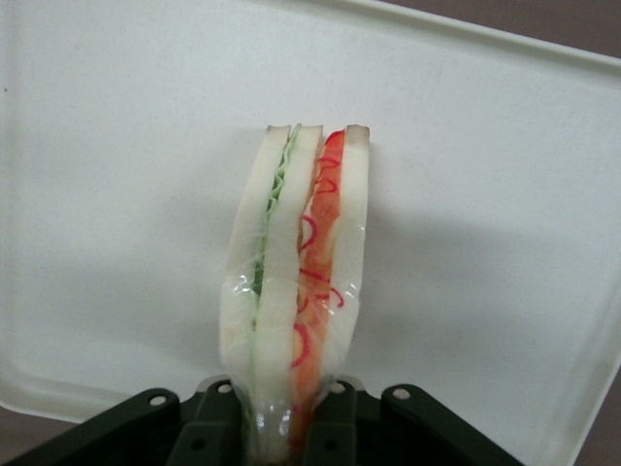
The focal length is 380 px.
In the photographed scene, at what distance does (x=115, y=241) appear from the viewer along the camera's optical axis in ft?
0.717

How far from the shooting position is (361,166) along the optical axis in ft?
0.560

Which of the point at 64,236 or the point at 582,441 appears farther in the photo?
the point at 582,441

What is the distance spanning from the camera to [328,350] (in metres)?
0.128

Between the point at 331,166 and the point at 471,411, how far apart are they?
18.6cm

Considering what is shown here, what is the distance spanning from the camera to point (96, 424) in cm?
10.0

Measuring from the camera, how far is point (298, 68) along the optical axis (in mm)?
195

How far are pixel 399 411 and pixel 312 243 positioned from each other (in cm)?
6.7

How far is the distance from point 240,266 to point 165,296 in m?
0.109

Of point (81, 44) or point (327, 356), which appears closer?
point (327, 356)

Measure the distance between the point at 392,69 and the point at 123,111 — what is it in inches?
5.68

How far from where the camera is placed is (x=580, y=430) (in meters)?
0.239

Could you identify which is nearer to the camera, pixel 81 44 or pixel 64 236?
pixel 81 44

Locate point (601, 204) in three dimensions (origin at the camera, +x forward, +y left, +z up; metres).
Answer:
(0.209, -0.161, 0.019)

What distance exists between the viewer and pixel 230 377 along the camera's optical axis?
12.6 cm

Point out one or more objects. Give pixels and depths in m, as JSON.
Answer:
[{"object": "tray", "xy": [505, 194], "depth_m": 0.209}, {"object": "sandwich", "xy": [296, 282], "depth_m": 0.136}]

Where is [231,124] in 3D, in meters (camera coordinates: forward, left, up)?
(0.202, 0.044, 0.061)

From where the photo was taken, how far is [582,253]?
0.709ft
